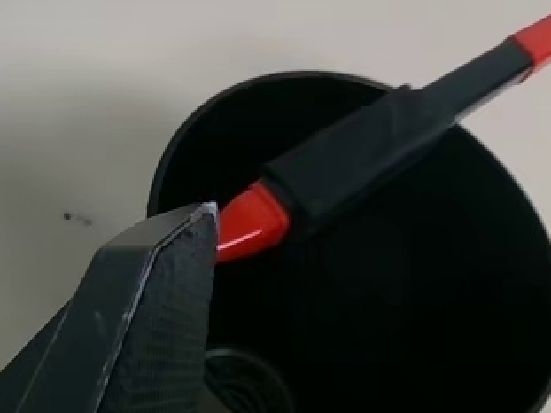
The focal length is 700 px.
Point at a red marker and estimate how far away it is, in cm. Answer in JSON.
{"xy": [330, 172], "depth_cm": 13.7}
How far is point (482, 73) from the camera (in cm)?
16.7
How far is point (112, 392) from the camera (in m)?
0.063
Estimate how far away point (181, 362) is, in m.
0.086
